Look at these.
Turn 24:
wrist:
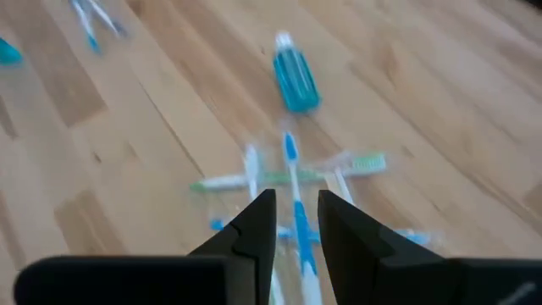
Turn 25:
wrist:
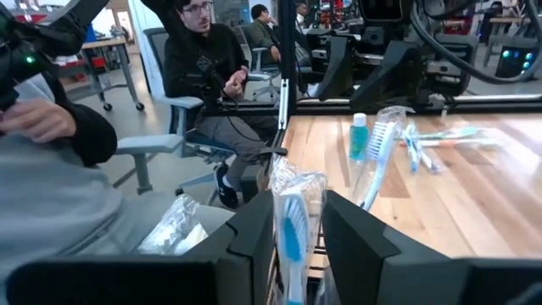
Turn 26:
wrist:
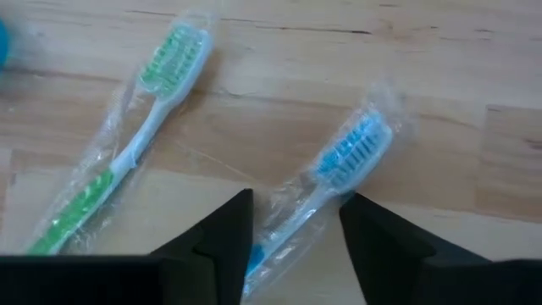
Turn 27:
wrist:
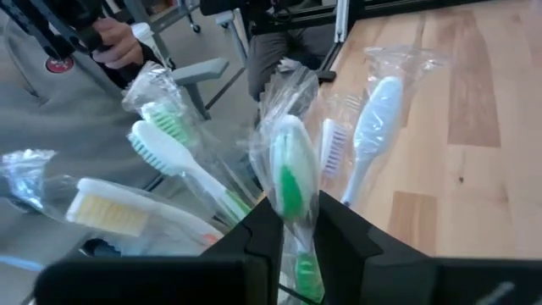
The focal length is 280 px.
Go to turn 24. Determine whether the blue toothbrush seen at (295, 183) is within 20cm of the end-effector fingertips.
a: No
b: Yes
b
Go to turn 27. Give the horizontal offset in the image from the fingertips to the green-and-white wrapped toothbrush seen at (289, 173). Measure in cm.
left 0.5cm
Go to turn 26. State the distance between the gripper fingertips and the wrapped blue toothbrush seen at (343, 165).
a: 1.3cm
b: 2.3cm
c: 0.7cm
b
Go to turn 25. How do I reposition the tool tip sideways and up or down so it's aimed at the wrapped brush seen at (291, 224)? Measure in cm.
left 0.3cm, then down 0.4cm
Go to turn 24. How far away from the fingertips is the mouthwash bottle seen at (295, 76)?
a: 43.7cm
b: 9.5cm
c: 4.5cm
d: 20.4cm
d
